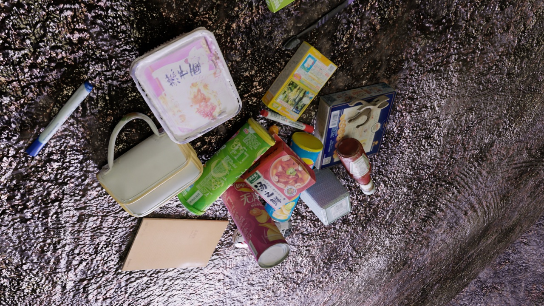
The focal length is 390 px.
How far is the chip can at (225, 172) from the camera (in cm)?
77.3
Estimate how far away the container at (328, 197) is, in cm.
95.4
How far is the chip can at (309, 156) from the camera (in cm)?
88.8
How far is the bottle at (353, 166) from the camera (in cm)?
92.3
